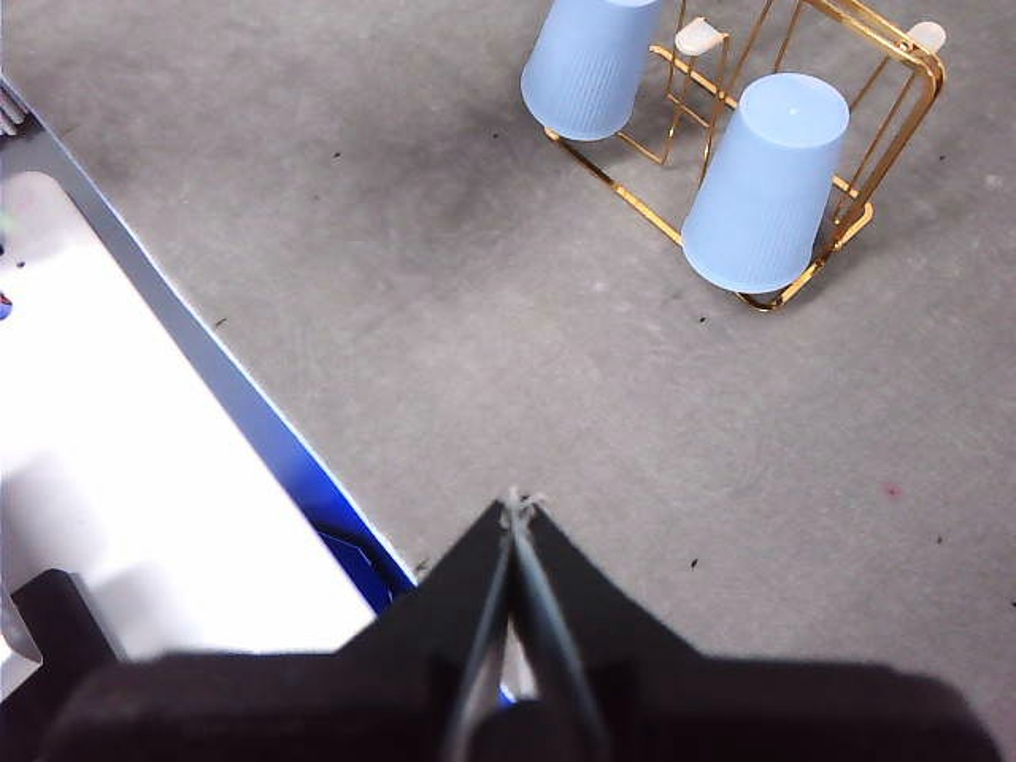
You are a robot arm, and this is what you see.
the pale blue cup located at column 750, row 230 width across: 6.6 cm.
the pale blue cup located at column 750, row 230 length: 12.2 cm.
